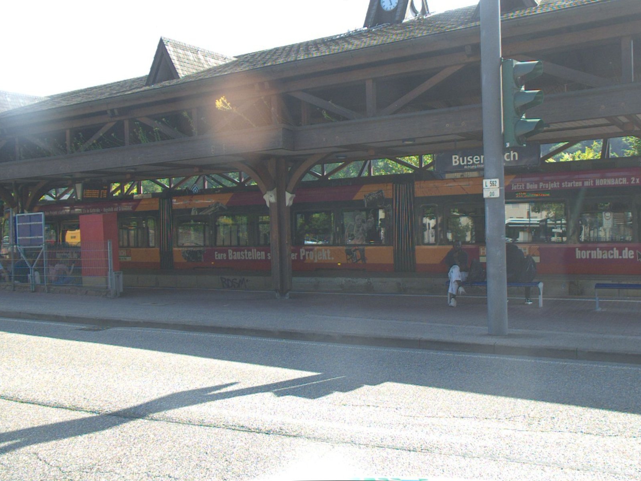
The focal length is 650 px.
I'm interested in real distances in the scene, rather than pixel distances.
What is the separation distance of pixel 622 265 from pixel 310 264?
10.6 metres

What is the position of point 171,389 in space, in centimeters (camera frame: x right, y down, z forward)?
(-154, 147, 676)

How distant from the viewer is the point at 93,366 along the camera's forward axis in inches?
314

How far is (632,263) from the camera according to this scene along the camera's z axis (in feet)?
59.4

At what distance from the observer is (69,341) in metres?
10.0

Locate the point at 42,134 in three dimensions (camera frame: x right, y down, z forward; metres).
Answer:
(-8.33, -3.04, 19.65)

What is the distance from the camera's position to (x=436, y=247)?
21130 millimetres

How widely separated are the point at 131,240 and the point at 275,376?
27264mm

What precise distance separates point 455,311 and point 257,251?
14.0m

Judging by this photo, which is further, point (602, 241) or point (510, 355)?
point (602, 241)

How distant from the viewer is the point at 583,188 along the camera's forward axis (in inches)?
737

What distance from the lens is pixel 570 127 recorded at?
11.1 m

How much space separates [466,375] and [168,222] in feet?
73.3

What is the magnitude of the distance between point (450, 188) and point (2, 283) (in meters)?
13.7

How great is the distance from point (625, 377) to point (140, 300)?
11825 millimetres

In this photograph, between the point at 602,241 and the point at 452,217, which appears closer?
the point at 602,241

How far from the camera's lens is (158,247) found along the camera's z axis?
27.9 meters

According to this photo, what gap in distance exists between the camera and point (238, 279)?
22580 mm

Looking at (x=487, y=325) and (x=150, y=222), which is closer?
(x=487, y=325)

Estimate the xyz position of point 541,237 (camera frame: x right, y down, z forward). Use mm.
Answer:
(6742, -89, 19508)

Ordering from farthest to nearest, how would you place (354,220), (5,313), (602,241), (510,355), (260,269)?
(260,269) > (354,220) > (602,241) > (5,313) > (510,355)

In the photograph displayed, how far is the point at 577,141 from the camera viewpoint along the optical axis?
12.6 m

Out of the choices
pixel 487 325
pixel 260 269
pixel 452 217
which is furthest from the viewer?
pixel 260 269
